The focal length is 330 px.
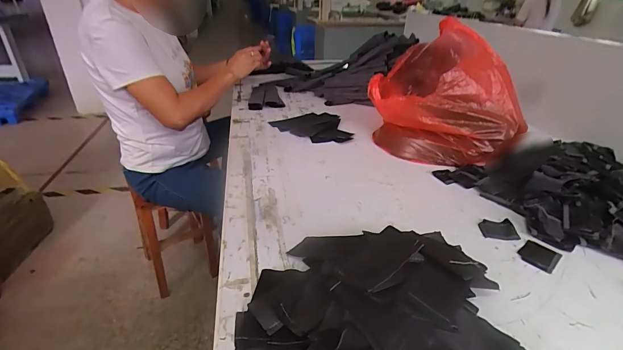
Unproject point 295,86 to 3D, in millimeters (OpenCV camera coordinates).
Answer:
(-61, -334, 1255)

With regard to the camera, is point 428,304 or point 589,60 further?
point 589,60

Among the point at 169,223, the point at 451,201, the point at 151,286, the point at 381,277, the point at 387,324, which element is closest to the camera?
the point at 387,324

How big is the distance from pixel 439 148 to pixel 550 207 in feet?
0.807

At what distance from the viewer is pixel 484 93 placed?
72.7cm

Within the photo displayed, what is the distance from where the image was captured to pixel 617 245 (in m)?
0.498

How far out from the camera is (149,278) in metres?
1.429

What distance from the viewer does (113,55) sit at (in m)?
0.856

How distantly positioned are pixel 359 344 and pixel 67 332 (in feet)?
4.477

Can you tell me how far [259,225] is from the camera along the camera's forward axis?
1.812 feet

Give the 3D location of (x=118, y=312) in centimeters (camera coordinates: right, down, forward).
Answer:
(-74.9, 53.5, 129.7)

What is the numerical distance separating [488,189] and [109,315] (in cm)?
139.0

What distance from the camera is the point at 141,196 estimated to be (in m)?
1.108

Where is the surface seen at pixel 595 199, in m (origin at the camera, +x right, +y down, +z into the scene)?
(0.481, 0.041, 0.565)

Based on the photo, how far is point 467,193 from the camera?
2.148ft

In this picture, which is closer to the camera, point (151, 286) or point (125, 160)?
point (125, 160)

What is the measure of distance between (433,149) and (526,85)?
0.665 meters

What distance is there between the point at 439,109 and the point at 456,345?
52.5cm

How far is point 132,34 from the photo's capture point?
855 mm

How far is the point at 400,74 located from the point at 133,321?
50.65 inches

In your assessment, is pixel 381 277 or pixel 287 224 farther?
pixel 287 224

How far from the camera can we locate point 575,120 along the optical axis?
1139 millimetres

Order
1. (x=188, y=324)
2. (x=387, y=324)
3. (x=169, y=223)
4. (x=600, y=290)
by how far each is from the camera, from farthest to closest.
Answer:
(x=169, y=223), (x=188, y=324), (x=600, y=290), (x=387, y=324)
